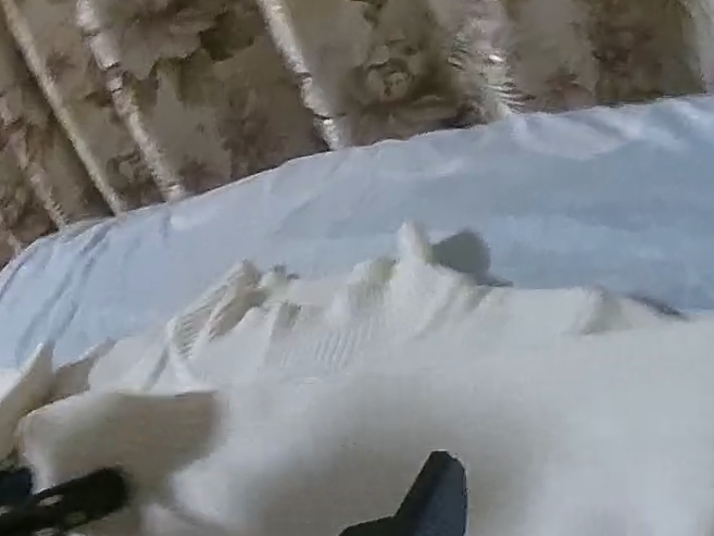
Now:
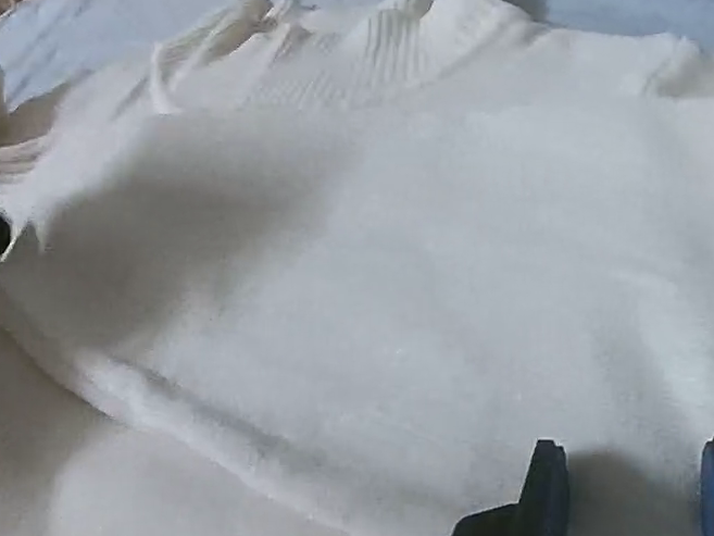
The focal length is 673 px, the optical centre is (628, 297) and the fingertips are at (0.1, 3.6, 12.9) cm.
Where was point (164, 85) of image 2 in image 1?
[184, 359]
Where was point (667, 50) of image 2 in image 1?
[585, 300]
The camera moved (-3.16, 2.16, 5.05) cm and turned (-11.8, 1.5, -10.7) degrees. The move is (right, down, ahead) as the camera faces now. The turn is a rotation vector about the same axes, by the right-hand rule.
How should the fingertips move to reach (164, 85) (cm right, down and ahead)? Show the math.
Same point in image 1: (184, 359)
Lens distortion: too large to triangulate
Estimated depth ≈ 23.7 cm
Right of the camera ≈ -20.7 cm
Down from the camera ≈ -9.5 cm
Offset = (right, down, depth) - fingertips = (-20.7, -9.5, 23.7) - (0.1, 3.6, 12.9) = (-20.8, -13.1, 10.8) cm
Would closing now pinch that exact spot? no
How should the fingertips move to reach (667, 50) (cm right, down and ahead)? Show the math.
Same point in image 1: (585, 300)
Lens distortion: too large to triangulate
Estimated depth ≈ 19.6 cm
Right of the camera ≈ 1.2 cm
Down from the camera ≈ -7.5 cm
Offset = (right, down, depth) - fingertips = (1.2, -7.5, 19.6) - (0.1, 3.6, 12.9) = (1.1, -11.1, 6.7) cm
Would closing now pinch that exact spot? no
